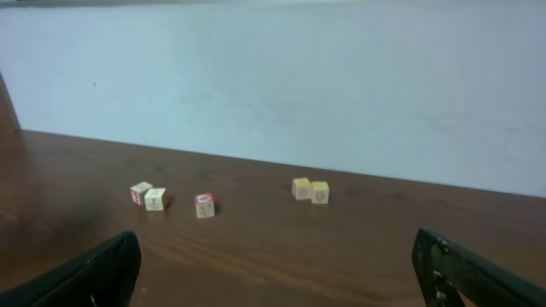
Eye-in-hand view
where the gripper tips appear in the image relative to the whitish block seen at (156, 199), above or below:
below
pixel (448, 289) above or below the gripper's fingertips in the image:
below
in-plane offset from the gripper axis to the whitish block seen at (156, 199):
19.9 cm left, 20.0 cm down
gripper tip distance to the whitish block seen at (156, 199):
43.2 cm
